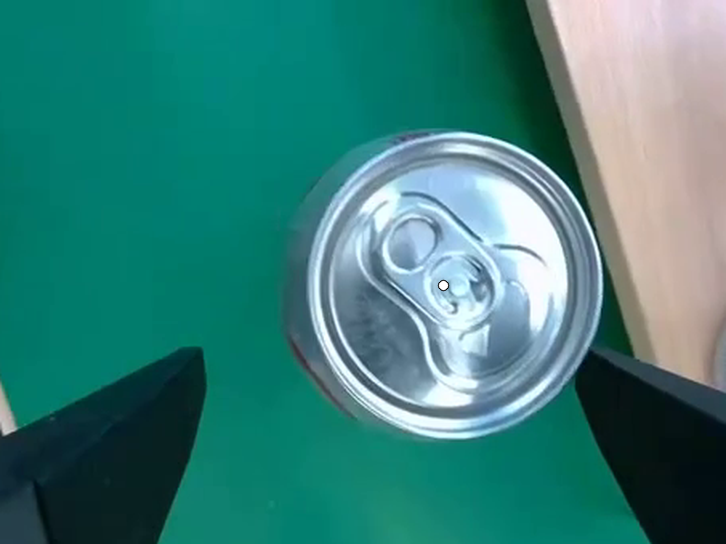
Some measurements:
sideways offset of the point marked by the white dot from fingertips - Right 0.9 cm.
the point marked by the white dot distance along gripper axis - 1.5 cm.
